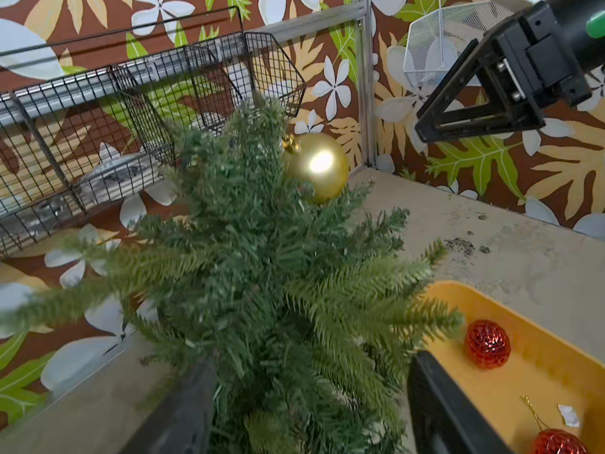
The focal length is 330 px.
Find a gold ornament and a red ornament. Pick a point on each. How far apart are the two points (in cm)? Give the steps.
Gold ornament: pixel (314, 154), depth ≈ 25.9 cm
Red ornament: pixel (486, 339), depth ≈ 43.4 cm
Offset across the image ≈ 30.8 cm
Depth offset = 43.4 - 25.9 = 17.5 cm
Straight-line distance = √(offset across the image² + depth offset²) = √(30.8² + 17.5²) = 35.4 cm
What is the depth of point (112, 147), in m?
0.509
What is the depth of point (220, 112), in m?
0.623
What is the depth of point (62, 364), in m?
0.536
